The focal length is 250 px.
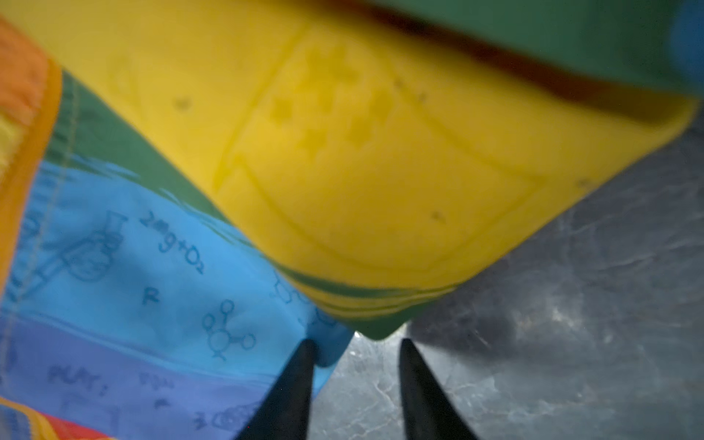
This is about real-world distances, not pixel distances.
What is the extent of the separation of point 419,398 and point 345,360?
2.34 inches

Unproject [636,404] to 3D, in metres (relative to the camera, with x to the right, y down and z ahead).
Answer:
(0.089, 0.057, 0.078)

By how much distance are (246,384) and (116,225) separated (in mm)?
74

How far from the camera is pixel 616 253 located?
0.07 meters

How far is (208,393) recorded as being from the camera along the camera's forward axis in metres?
0.10

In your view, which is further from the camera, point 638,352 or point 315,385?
point 315,385

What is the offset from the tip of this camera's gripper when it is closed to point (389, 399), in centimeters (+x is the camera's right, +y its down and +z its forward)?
(1.7, 3.0, 1.9)

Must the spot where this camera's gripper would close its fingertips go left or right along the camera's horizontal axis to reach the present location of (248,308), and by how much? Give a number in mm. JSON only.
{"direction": "left", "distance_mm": 41}

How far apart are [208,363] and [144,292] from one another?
35 mm

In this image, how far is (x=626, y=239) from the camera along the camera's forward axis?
0.232 feet

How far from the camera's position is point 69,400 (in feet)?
0.30

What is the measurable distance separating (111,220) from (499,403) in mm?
152

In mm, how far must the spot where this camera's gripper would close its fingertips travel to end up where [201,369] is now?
61

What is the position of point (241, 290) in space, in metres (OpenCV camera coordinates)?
(-0.044, 0.028, 0.095)

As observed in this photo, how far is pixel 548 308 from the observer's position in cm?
8.2

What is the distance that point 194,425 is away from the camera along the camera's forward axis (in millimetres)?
104

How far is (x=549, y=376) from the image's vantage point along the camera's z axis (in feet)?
0.28

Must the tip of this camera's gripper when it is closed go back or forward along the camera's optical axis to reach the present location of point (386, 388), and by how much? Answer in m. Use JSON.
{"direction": "forward", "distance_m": 0.018}

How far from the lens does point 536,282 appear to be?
0.08m

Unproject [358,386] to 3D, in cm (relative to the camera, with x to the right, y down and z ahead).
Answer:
(0.1, 7.8, 11.8)

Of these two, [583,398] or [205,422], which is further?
[205,422]

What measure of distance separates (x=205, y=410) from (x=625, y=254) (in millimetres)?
160

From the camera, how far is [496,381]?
0.307ft

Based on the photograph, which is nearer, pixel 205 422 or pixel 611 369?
pixel 611 369

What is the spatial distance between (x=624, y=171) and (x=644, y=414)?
0.07m
